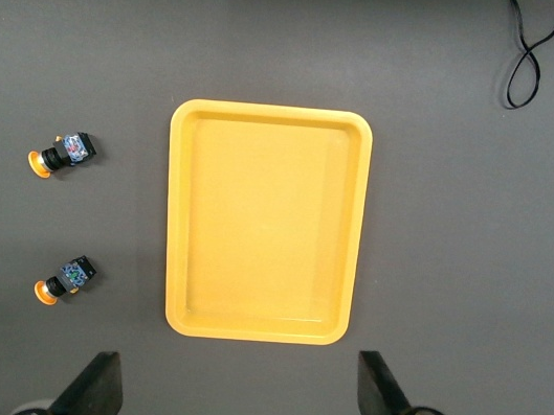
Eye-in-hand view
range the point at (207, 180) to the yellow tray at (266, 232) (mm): 112
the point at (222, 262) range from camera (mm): 589
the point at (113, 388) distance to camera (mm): 141
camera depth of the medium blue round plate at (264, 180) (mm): not in view
